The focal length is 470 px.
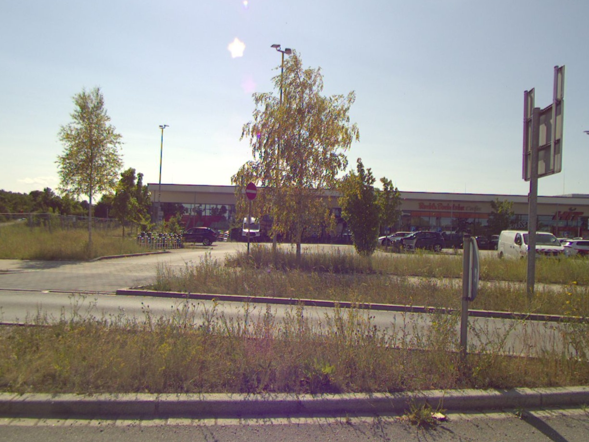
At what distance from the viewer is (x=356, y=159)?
23.3m

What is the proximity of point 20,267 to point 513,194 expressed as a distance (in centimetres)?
5859

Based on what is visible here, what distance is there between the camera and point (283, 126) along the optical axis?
17.9 m

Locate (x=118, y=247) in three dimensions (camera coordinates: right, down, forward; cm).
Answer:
(-853, 124, 2240)

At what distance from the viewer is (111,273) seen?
1234 cm

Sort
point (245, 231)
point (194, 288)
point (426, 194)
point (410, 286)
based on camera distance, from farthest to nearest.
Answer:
point (426, 194)
point (245, 231)
point (410, 286)
point (194, 288)

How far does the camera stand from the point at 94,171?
61.9ft

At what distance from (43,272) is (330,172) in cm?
976

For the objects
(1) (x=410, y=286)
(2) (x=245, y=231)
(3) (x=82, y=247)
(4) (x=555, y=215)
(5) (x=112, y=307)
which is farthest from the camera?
(4) (x=555, y=215)

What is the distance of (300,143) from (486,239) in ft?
134

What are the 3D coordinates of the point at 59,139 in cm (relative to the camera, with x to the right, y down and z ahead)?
(-983, -329, 1932)

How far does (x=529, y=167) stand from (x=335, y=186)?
7384 mm

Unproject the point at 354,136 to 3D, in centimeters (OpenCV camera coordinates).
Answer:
(238, -319, 1900)

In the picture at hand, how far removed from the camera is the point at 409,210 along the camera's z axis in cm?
6411

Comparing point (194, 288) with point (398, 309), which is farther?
point (194, 288)

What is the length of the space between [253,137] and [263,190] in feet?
7.31

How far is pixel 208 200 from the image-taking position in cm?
6322

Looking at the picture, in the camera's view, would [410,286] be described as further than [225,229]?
No

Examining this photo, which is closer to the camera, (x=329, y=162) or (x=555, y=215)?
(x=329, y=162)

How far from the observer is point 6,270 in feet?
39.1

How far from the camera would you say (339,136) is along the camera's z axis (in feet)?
59.6

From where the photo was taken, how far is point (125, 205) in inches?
1307

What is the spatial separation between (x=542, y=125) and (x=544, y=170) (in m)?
0.98
